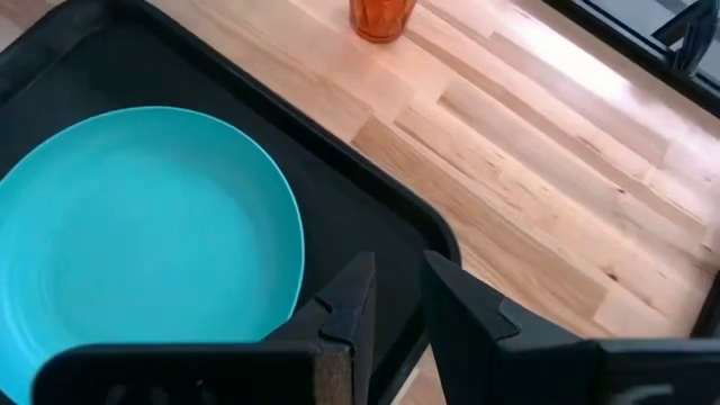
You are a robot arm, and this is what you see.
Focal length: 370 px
Q1. Now determine: the cup at (x=380, y=17) or the spot at (x=476, y=290), which is farther from the camera?
A1. the cup at (x=380, y=17)

Q2. Now determine: the spot at (x=362, y=350) or the spot at (x=60, y=100), which is farther from the camera?
A2. the spot at (x=60, y=100)

Q3. Now determine: the spot at (x=303, y=226) or the spot at (x=474, y=37), which is farther from the camera?
A3. the spot at (x=474, y=37)

Q4. Can you tell if the spot at (x=533, y=95) is more than 20 centimetres away from the camera? True or false?
A4. true

Q5. camera to the spot at (x=295, y=88) distance pls
Answer in centimeters.
A5. about 36.6 centimetres

Q6. I'm wondering how far the spot at (x=60, y=100) is from the cup at (x=380, y=17). Answer in centimeters.
A6. about 31.2 centimetres

Q7. Checking: how far is the spot at (x=476, y=290) from the spot at (x=474, y=37), in centimeters?
A7. about 38.7 centimetres

Q8. how far between the spot at (x=533, y=95) and the spot at (x=303, y=226)
Answer in centimeters.
A8. about 27.9 centimetres

